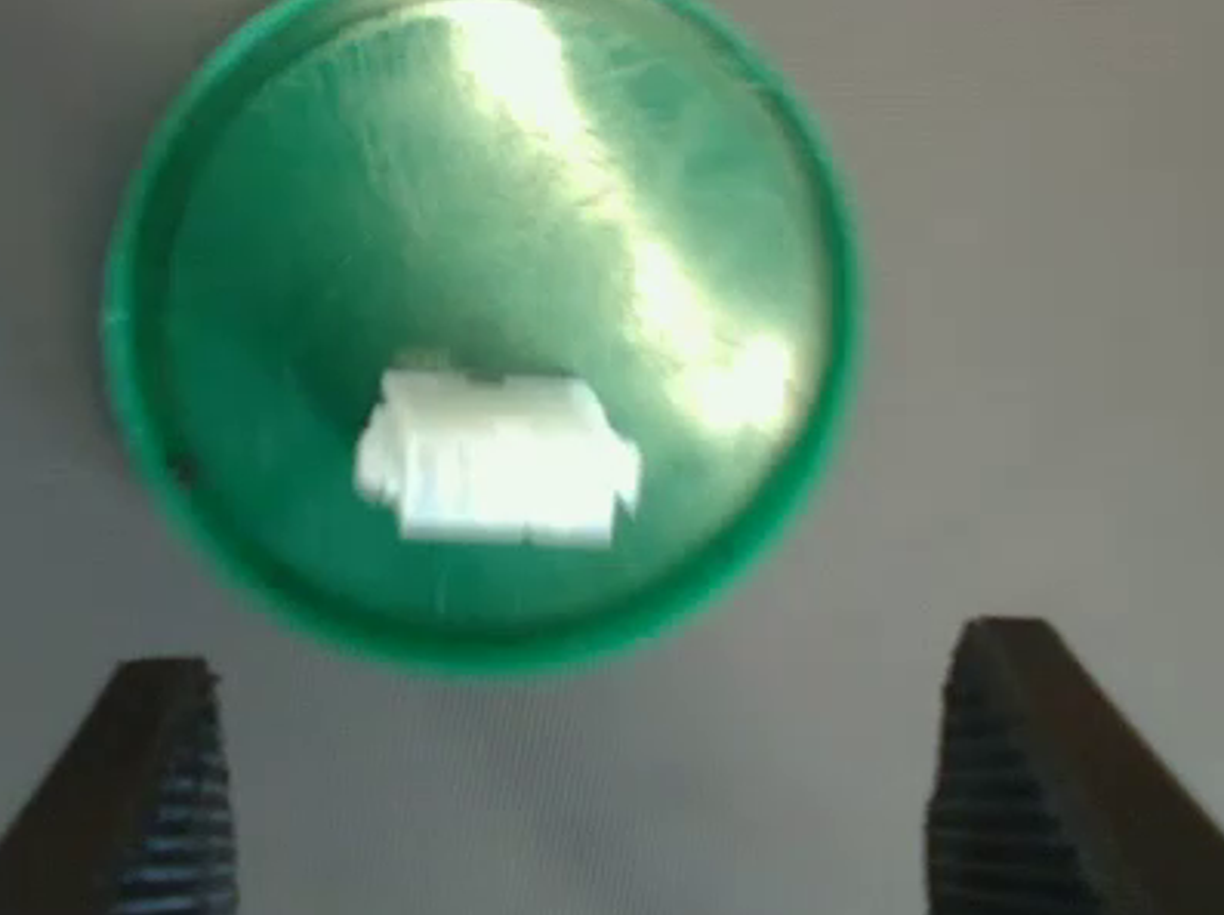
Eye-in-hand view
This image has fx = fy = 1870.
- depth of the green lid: 21.0 centimetres
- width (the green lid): 8.3 centimetres
